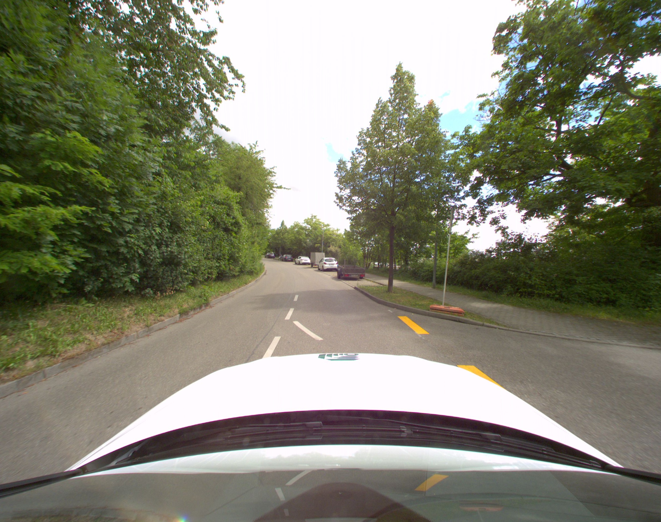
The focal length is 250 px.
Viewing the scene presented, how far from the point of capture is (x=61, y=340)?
3.64 meters

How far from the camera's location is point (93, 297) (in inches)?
204

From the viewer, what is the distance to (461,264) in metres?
12.3

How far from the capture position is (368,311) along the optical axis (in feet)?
23.8

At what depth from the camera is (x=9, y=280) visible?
11.2 feet

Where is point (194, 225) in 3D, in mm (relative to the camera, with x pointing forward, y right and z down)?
(7839, -4452, -1072)

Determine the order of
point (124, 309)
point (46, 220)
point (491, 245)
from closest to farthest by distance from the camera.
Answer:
point (46, 220), point (124, 309), point (491, 245)

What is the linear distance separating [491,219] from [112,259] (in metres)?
14.3

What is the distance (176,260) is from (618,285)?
1295cm

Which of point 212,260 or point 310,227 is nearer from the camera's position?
point 212,260

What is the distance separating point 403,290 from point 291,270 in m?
19.1

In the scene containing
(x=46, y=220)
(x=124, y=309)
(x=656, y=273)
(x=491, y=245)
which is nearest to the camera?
(x=46, y=220)

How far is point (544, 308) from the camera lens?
7347 millimetres

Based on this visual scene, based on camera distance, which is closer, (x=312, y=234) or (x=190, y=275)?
(x=190, y=275)

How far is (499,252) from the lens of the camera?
11.6m

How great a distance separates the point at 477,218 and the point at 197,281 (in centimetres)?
1250

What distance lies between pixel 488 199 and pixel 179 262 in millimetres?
12494

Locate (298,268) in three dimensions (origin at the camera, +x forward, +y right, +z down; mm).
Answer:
(32780, -4901, 1163)

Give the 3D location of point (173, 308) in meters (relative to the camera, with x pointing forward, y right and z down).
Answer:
(6.61, -4.33, 1.28)

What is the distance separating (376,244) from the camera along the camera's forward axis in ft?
79.2

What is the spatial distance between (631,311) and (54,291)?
44.1 ft

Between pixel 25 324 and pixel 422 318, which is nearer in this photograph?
pixel 25 324

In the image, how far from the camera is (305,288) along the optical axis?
12930 millimetres
